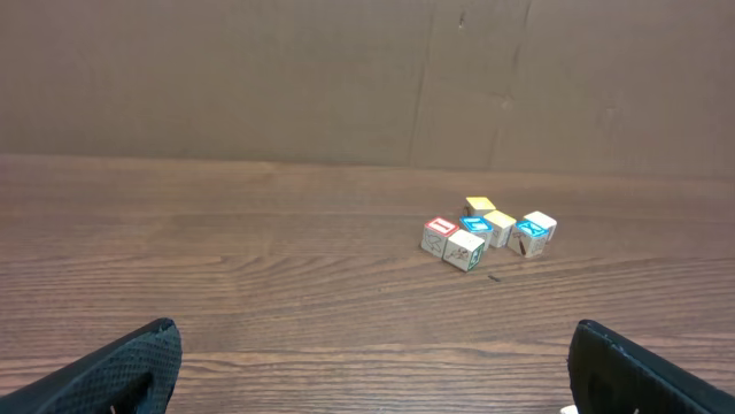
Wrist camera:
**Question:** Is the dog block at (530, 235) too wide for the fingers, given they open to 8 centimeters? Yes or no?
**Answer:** no

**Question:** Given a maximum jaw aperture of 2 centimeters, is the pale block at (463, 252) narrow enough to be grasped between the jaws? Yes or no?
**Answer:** no

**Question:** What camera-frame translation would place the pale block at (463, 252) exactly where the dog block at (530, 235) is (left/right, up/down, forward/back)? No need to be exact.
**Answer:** right by 8 centimeters; up by 2 centimeters; forward by 3 centimeters

